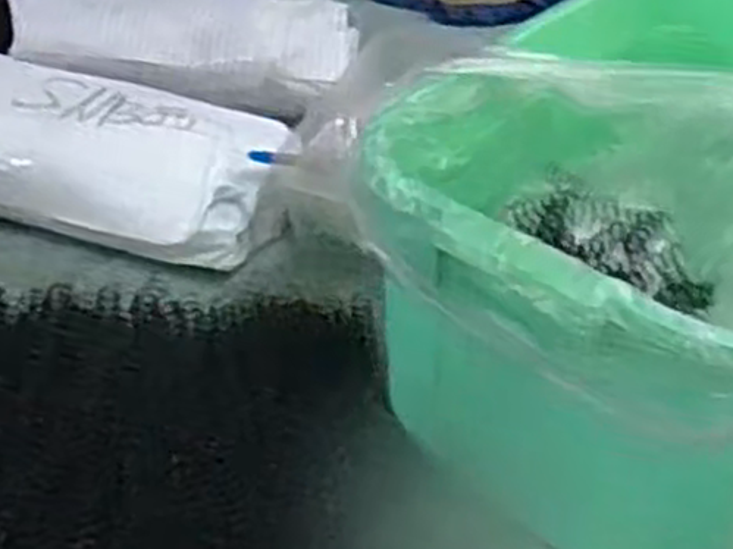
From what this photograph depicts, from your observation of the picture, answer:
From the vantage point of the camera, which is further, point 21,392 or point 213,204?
point 213,204

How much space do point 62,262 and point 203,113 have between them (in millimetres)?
130

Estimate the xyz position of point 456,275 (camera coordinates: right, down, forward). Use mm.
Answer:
(39, 0, 481)

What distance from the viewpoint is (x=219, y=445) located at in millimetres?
587

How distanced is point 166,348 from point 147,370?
2.1cm

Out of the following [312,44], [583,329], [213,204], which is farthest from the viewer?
[312,44]

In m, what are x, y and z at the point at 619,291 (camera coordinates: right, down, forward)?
(0.100, 0.007, 0.438)

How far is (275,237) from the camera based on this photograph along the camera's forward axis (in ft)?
2.47

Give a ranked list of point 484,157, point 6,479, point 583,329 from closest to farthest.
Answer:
point 583,329
point 6,479
point 484,157

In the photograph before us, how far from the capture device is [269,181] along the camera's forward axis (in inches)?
28.95

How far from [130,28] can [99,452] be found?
1.337ft

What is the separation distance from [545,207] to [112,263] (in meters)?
0.27

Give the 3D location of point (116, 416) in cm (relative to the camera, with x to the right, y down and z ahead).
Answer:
(-12.8, 7.2, 59.4)

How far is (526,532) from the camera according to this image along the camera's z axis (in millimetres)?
575

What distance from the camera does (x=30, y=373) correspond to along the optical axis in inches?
24.26

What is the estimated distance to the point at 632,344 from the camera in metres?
0.44

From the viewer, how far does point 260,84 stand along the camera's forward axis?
33.54 inches

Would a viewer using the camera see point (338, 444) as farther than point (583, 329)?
Yes

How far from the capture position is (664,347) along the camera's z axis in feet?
1.39

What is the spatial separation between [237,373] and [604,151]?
26.4cm

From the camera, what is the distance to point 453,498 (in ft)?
1.92

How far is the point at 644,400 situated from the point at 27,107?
1.589ft

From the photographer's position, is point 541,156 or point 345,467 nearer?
point 345,467
